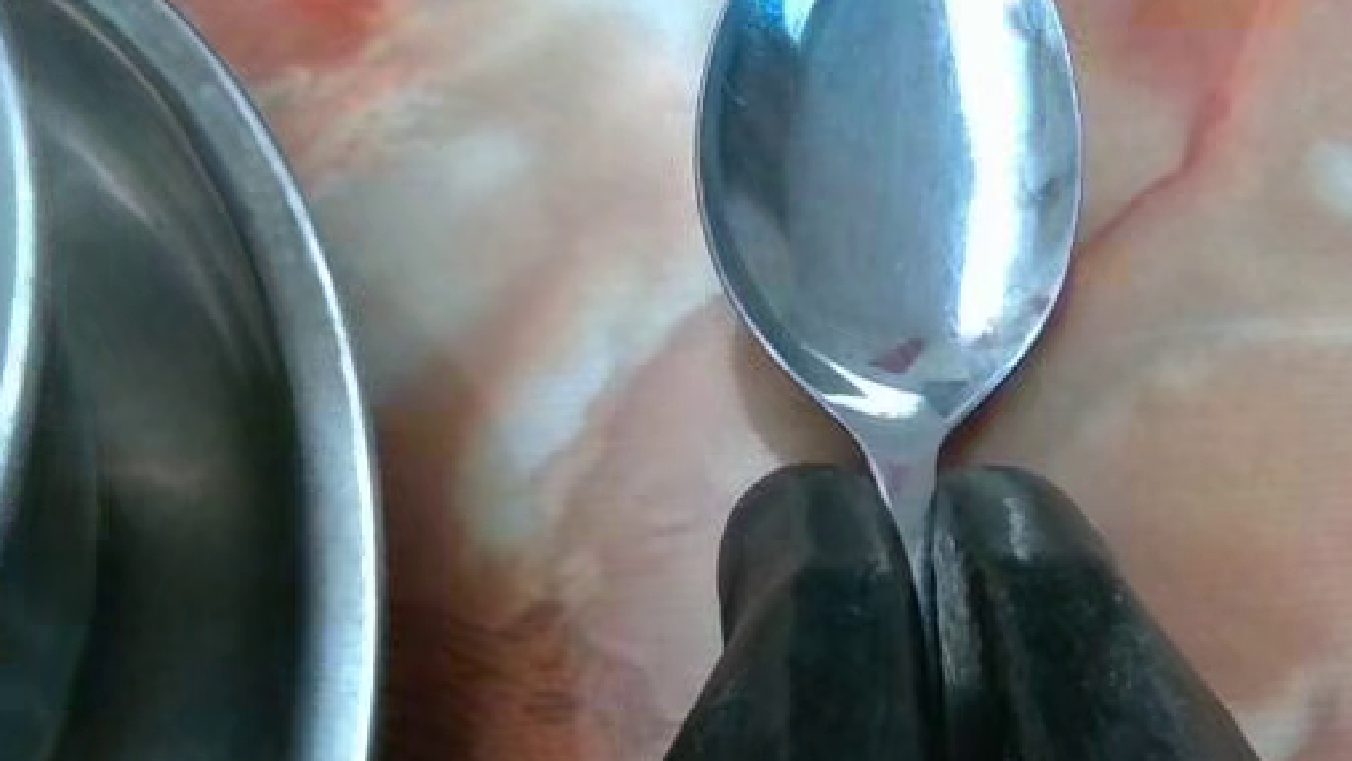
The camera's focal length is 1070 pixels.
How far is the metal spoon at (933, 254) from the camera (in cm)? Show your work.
True span ≈ 4.0 cm
Endpoints: (714, 254), (1068, 254)
Span in the image = 1068 - 714 = 354 px
Distance = focal length · true span / span in the image = 1070 · 4.0 / 354 = 12.1 cm
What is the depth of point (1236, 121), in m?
0.129
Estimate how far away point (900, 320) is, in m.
0.116
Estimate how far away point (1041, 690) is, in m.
0.063
